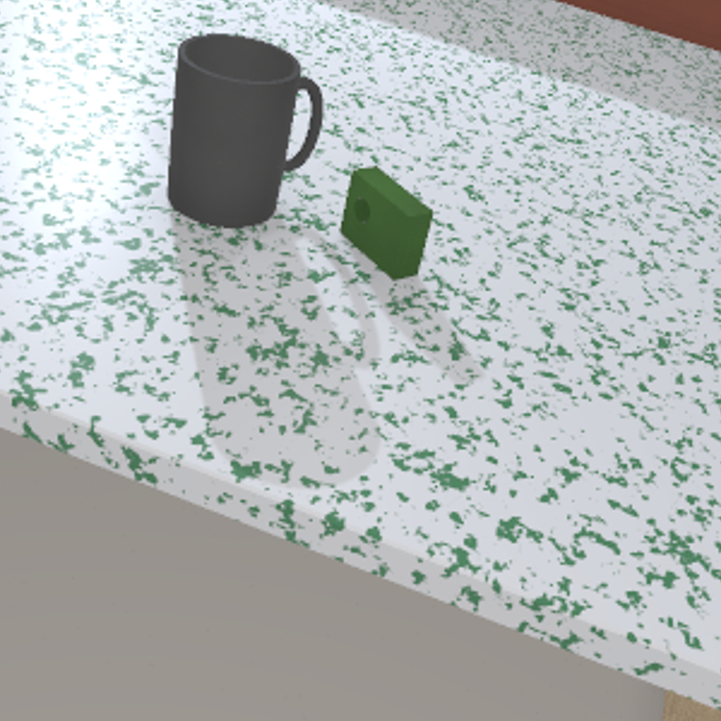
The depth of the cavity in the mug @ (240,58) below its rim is 0.117 metres.
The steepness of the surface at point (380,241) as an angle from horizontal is 90 degrees.
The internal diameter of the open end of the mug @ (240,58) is 0.082 metres.
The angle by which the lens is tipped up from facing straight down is 53 degrees.
